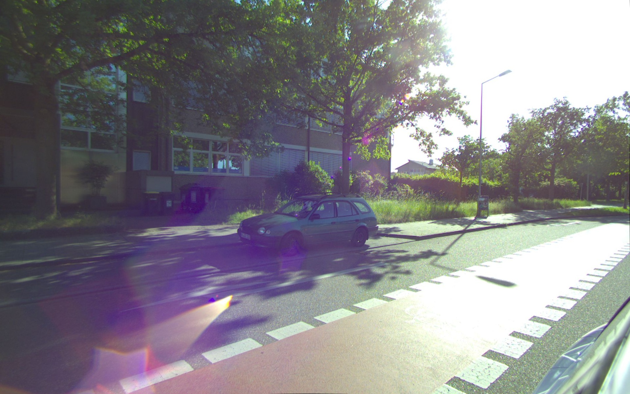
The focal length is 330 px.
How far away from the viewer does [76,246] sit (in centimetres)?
747

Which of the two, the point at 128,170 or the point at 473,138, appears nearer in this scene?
the point at 128,170

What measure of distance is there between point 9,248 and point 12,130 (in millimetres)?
11625

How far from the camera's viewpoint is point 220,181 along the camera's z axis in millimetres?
20753

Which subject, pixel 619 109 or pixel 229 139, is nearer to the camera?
pixel 229 139

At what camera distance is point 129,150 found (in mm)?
17842

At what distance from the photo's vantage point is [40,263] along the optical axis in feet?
20.3

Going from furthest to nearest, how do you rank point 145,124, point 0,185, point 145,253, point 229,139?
point 145,124
point 0,185
point 229,139
point 145,253

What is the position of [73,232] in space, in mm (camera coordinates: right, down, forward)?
(-6326, 1005, 8664)

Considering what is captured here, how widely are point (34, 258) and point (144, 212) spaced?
27.3 feet

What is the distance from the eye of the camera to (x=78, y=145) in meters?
17.3

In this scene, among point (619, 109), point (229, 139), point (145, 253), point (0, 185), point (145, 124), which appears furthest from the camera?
point (619, 109)

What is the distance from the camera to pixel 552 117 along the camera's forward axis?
126 feet

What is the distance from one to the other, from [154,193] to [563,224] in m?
19.8

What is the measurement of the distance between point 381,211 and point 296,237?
29.5 feet

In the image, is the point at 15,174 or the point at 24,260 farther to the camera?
the point at 15,174

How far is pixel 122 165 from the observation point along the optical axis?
670 inches

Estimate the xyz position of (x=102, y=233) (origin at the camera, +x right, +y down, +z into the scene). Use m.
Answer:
(-5.72, 1.06, 8.97)

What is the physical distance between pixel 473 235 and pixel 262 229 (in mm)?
7996

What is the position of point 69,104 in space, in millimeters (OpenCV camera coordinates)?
(-9695, -3415, 13102)

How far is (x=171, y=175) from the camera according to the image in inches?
741

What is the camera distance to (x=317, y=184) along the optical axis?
58.8ft

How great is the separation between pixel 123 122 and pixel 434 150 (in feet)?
53.5
